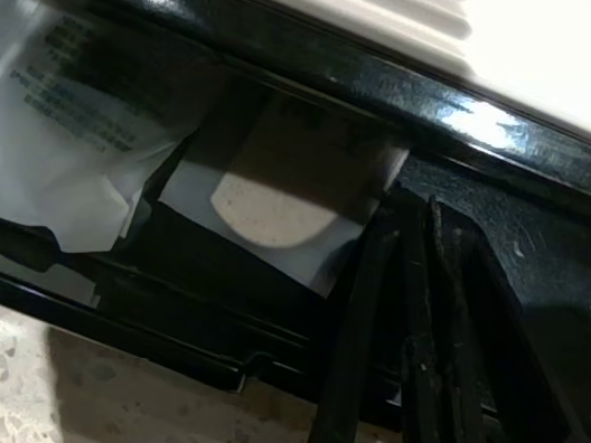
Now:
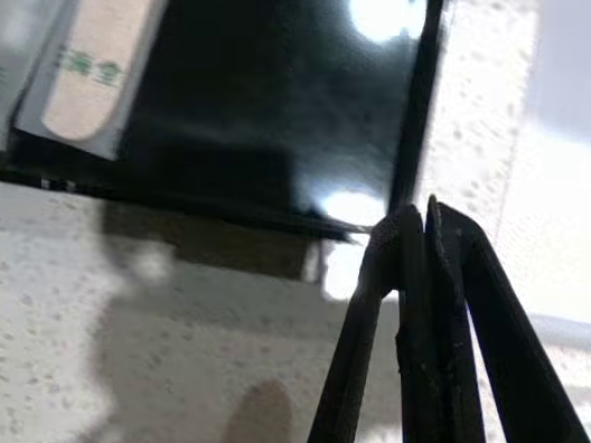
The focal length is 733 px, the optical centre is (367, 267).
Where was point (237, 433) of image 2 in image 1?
out of view
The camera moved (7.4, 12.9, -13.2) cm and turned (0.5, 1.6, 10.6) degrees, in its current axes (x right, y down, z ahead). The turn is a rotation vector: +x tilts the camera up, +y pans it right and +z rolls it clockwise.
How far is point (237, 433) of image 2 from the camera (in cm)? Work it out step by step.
Match in image 1: out of view, so can't triangulate
Depth by eye ≈ 29.8 cm
